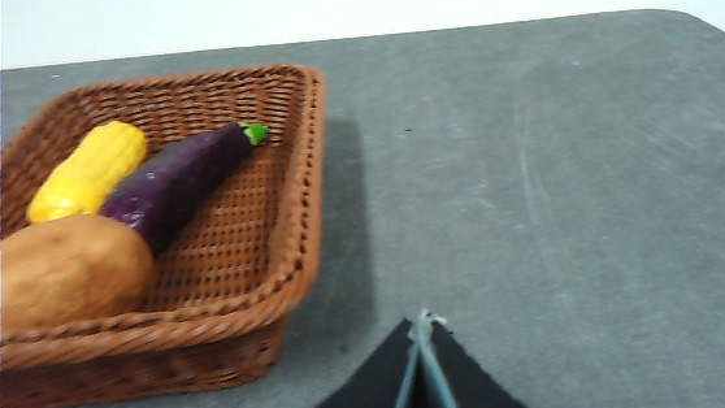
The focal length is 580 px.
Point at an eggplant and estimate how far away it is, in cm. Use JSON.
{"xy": [179, 181], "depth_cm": 33.8}
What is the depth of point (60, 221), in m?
0.27
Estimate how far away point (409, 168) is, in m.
0.43
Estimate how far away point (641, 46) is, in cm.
63.1
